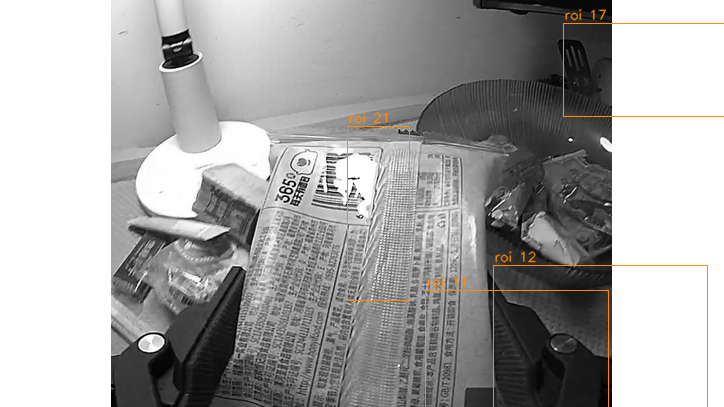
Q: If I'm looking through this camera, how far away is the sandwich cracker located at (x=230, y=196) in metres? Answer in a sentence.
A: I'd estimate 0.253 metres.
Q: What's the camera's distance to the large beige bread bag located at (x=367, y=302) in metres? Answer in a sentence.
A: It's roughly 0.094 metres from the lens.
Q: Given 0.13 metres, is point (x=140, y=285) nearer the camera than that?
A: nope
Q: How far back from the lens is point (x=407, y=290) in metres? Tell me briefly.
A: Looks like 0.095 metres.
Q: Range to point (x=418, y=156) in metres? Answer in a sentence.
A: I'd say 0.118 metres.
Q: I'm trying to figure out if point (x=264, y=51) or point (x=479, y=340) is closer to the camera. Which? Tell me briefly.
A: Point (x=479, y=340), I think.
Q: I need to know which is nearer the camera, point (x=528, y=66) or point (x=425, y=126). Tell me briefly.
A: Point (x=425, y=126), I think.
